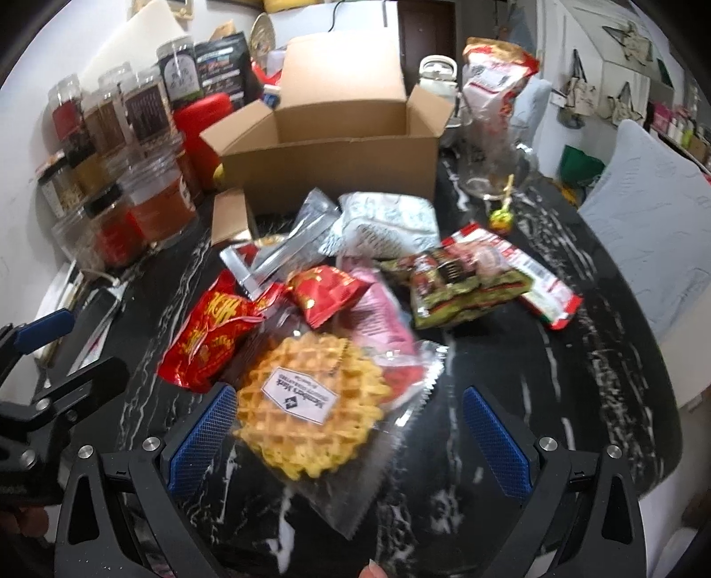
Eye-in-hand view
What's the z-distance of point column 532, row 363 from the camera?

approx. 166 millimetres

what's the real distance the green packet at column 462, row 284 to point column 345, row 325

approx. 83 millimetres

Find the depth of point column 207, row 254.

approx. 272 millimetres

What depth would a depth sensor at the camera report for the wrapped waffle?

approx. 132 millimetres

